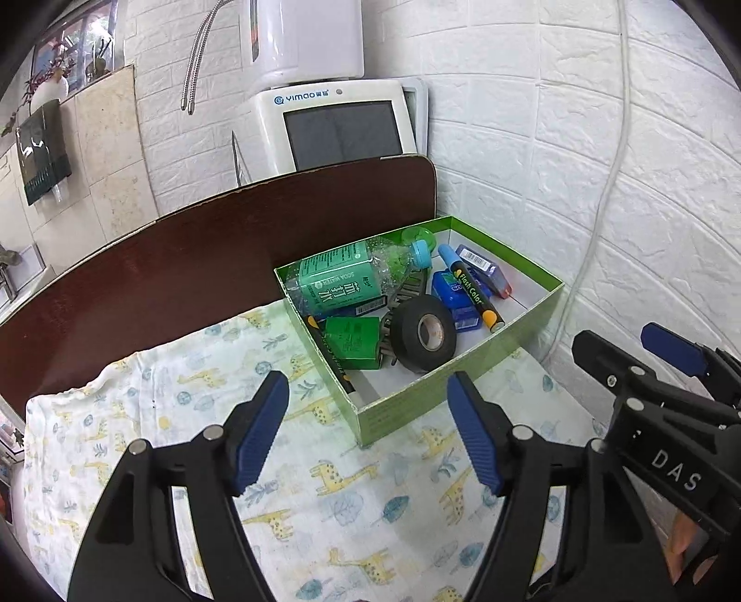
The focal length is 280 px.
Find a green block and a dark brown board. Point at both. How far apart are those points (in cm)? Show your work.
Green block: pixel (352, 343), depth ≈ 28.0 cm
Dark brown board: pixel (185, 260), depth ≈ 25.4 cm
Gap in the image plane ≈ 20.0 cm
Depth gap = 28.0 - 25.4 = 2.6 cm
Total distance = √(gap in the image plane² + depth gap²) = √(20.0² + 2.6²) = 20.2 cm
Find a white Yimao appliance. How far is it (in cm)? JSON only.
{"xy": [338, 125], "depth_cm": 30.9}
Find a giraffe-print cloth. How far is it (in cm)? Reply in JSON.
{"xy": [185, 417], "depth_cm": 23.1}
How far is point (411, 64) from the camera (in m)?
0.318
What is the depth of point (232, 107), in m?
0.546
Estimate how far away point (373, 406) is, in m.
0.179
